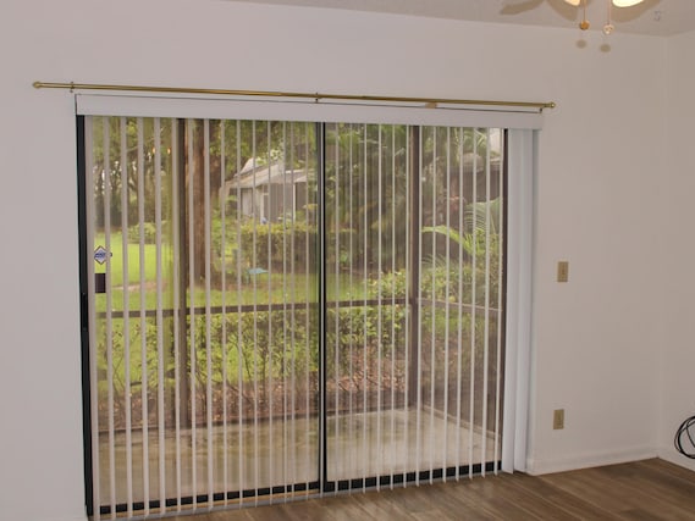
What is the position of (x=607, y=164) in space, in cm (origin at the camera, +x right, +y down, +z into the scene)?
(147, -54, 438)

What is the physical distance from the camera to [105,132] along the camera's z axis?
3.44 metres

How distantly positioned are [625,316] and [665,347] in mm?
329

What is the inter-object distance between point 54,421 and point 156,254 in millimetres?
860

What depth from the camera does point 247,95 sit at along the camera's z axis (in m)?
3.59

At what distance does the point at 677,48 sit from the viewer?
4.40m

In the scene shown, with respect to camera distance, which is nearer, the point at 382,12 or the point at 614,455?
the point at 382,12

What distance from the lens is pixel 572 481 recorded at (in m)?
4.20

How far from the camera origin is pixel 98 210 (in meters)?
3.46

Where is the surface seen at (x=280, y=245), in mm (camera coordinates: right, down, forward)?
(-323, -71, 3742)

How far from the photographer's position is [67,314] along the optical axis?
11.2 ft

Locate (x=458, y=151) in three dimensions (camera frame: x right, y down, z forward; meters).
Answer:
(0.58, -0.57, 4.05)

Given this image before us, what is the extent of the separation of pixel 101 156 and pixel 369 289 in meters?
1.43

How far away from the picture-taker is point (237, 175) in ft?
12.0

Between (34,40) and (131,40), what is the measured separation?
1.31 ft

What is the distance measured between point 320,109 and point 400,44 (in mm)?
546

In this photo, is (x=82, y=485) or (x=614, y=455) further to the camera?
(x=614, y=455)

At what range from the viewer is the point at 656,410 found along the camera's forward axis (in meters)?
4.61

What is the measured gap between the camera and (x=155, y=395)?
11.8 ft

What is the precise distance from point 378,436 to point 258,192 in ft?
4.57

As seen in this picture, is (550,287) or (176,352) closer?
(176,352)
